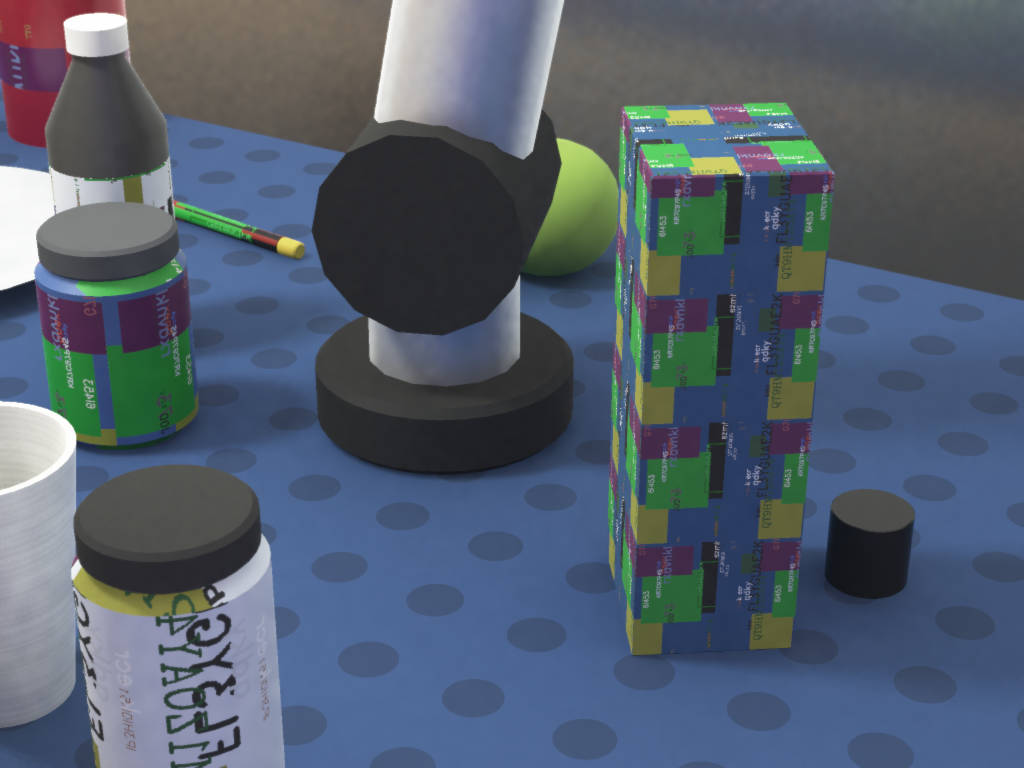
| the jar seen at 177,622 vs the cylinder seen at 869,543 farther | cylinder |
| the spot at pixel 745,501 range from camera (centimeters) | 69.0 |
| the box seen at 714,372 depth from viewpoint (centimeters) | 66.4 |
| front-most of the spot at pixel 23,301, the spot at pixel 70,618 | spot at pixel 70,618 |
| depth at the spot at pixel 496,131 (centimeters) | 79.6 |
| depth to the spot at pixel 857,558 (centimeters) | 74.8 |
